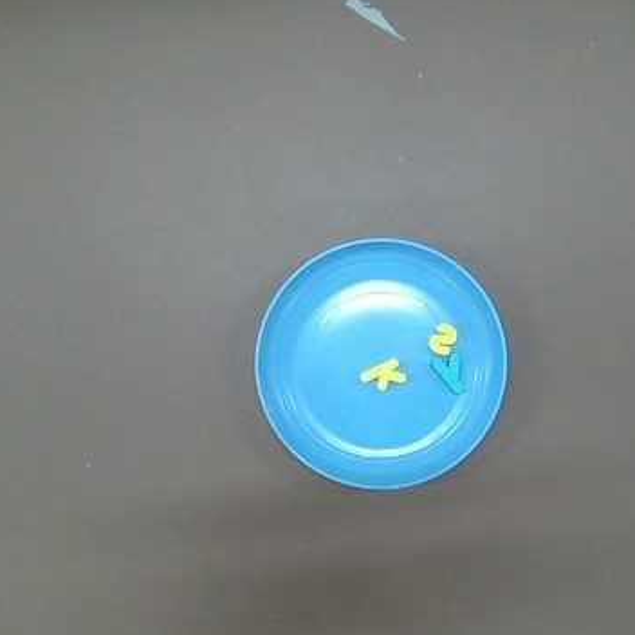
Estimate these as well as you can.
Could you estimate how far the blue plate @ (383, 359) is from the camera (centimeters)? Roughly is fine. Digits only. 56
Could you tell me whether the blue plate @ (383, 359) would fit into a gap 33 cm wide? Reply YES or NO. YES
